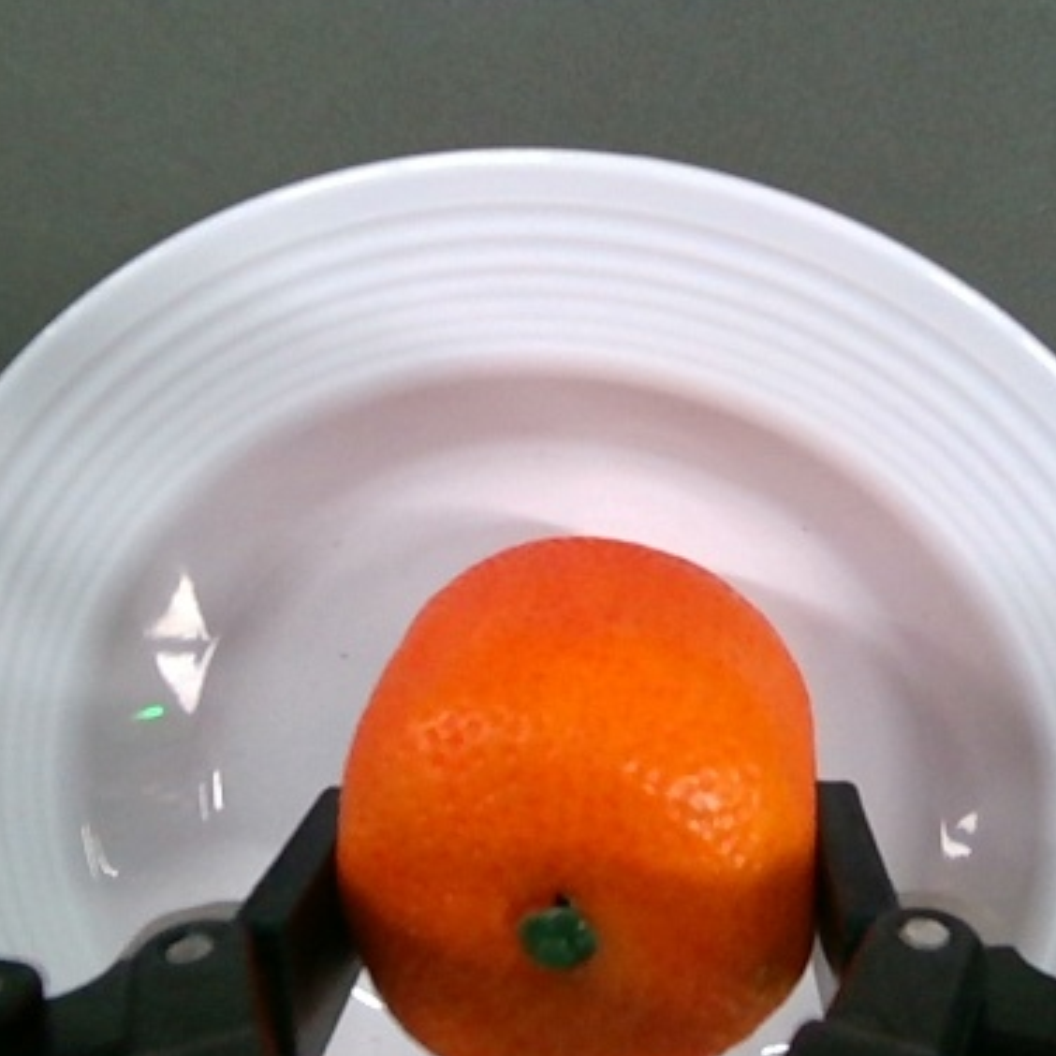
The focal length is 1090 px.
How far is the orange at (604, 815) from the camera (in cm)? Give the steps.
Real size ≈ 6.0 cm
Edge pixels: (341, 815), (813, 815)
Apparent size = 813 − 341 = 472 px
Distance = focal length × real size / apparent size = 1090 × 6.0 / 472 = 13.9 cm
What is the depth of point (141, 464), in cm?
16.5
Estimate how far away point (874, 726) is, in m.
0.183
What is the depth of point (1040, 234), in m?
0.175
